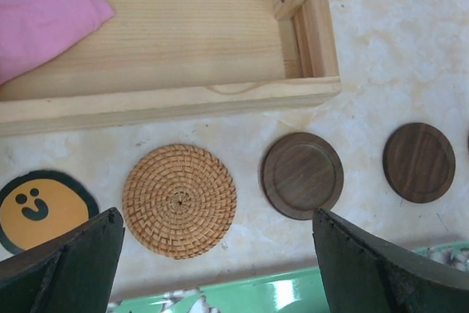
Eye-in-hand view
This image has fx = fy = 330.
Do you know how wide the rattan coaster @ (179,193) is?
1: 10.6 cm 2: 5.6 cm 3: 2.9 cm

1

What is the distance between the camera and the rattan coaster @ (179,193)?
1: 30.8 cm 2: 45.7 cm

1

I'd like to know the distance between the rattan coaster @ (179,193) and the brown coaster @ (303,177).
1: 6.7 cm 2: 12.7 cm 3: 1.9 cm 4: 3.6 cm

2

